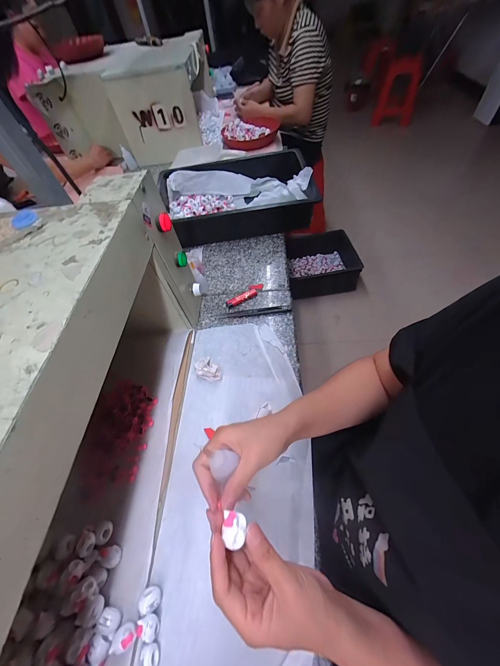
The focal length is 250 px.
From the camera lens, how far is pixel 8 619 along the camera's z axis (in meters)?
0.161

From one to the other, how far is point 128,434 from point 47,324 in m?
0.263

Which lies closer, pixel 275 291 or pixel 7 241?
pixel 7 241

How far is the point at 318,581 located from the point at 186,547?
0.708 feet

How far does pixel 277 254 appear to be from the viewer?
2.250 feet

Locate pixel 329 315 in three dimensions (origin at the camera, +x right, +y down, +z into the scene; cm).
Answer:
(50.0, -10.8, 158.4)

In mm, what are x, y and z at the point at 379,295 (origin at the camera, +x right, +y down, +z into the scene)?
(865, -247, 1686)

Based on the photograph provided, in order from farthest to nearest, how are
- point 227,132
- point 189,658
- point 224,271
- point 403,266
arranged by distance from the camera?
point 403,266 > point 227,132 > point 224,271 > point 189,658

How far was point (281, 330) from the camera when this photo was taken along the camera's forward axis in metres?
0.531

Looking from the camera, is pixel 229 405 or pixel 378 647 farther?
pixel 229 405

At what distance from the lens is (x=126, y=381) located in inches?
18.56

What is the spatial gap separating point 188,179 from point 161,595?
0.993m

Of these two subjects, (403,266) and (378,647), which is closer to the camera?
(378,647)

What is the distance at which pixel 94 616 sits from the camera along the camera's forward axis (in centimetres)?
28.3

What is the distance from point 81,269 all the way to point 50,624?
0.394m

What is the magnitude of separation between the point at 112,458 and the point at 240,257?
53.5cm

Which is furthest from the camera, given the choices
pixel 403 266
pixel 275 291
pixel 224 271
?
pixel 403 266

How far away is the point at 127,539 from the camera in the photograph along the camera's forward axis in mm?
345

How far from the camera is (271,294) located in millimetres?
594

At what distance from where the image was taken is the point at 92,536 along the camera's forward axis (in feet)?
1.095

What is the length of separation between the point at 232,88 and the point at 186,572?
2.452 metres

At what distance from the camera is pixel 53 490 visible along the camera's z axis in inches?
7.95

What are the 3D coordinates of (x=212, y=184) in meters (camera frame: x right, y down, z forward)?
(-0.126, -0.499, 0.853)
